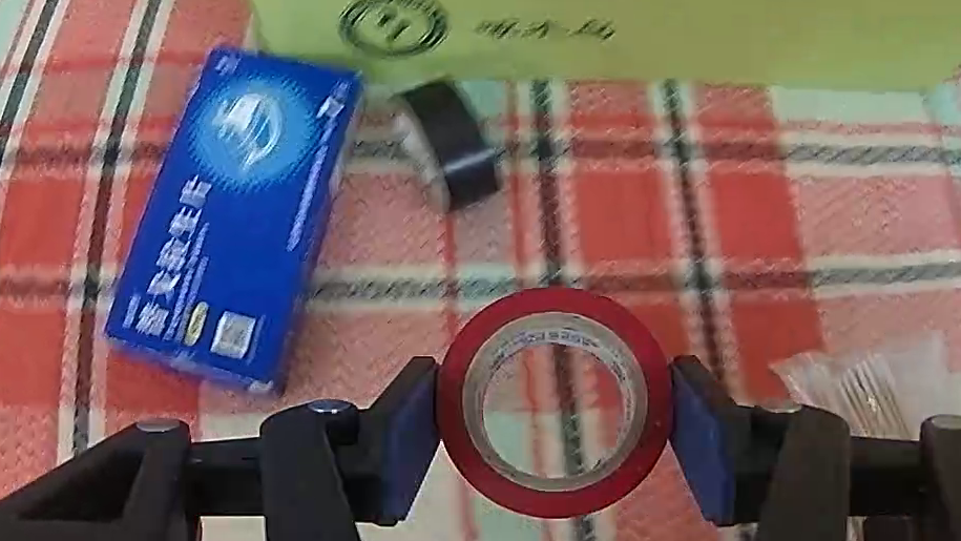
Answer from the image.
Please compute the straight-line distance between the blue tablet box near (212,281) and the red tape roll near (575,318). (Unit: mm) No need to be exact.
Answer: ~126 mm
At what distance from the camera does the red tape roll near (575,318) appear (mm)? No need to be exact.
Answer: Looks like 144 mm.
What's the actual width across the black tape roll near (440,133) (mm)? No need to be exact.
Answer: Looks like 23 mm.
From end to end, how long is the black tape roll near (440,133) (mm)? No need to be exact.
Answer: That's around 41 mm.
